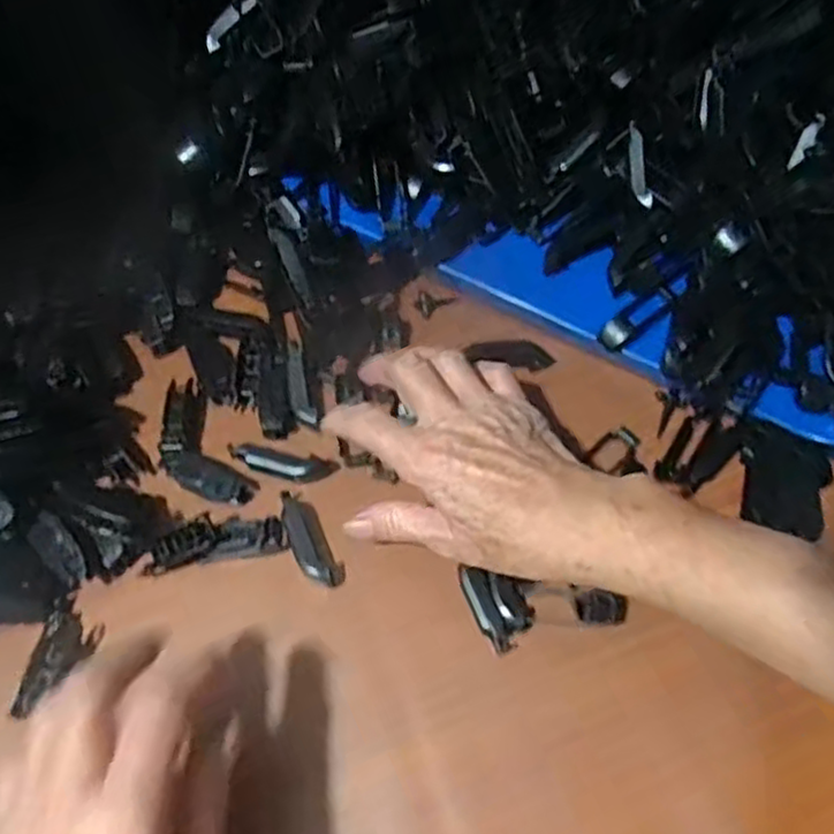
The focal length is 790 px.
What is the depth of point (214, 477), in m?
0.42
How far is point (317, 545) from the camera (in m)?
0.41
